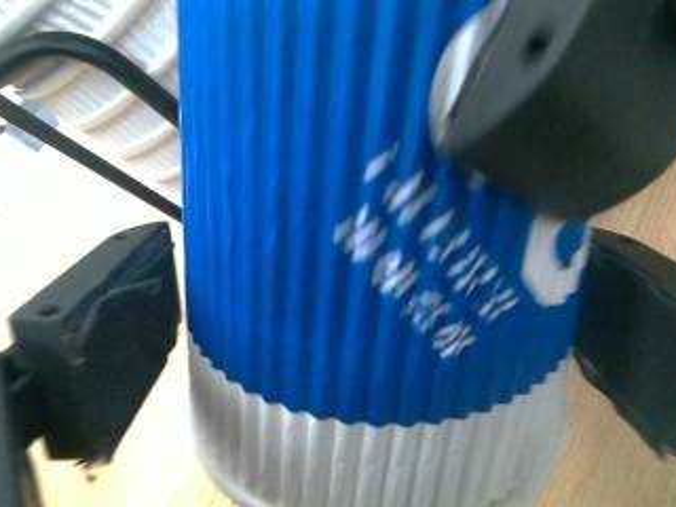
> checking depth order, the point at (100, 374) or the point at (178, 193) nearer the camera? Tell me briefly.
The closer one is the point at (100, 374).
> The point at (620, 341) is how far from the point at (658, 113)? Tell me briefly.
The distance is about 42 mm.
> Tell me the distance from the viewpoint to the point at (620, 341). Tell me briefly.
73 mm.
